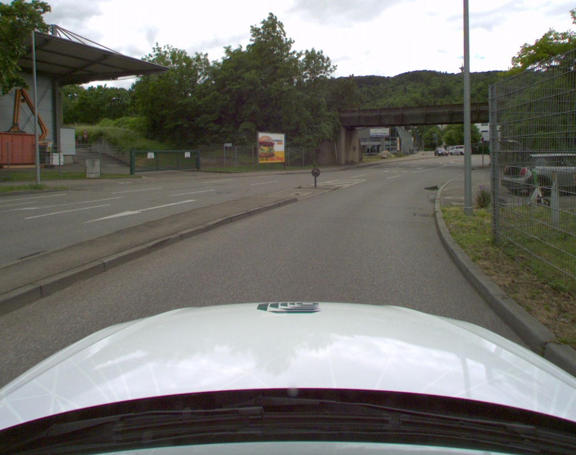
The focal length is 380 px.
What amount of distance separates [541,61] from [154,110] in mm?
46633

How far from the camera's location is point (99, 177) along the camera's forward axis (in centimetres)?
2318

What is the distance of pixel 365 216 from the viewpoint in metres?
9.89

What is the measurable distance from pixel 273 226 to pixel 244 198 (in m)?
4.34

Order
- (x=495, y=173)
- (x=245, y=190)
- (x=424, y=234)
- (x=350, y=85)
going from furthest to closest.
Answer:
(x=350, y=85), (x=245, y=190), (x=424, y=234), (x=495, y=173)

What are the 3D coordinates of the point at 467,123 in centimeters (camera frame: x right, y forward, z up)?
(414, 846, 235)

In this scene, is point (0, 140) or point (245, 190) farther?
point (0, 140)

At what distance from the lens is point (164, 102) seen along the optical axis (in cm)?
4027

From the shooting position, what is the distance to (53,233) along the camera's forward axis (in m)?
7.79

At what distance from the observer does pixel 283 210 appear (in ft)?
35.7

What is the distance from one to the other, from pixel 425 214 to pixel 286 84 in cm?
3043

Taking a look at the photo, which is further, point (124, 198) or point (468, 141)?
point (124, 198)

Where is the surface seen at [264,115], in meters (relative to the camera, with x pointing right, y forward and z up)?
(-2.51, 40.06, 12.16)

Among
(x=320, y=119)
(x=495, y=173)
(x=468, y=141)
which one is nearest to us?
(x=495, y=173)

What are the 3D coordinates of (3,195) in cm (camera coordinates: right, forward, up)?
(-1166, 1534, 134)

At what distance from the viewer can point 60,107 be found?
1480 inches

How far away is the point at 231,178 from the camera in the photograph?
25.1m

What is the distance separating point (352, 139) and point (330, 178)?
22863 mm

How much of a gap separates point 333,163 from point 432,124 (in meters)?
12.0

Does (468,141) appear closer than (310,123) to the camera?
Yes

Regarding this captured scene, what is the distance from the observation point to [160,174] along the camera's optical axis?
27259mm

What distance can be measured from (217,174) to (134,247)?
23.4 m

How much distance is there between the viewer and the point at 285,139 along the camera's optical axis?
34271mm
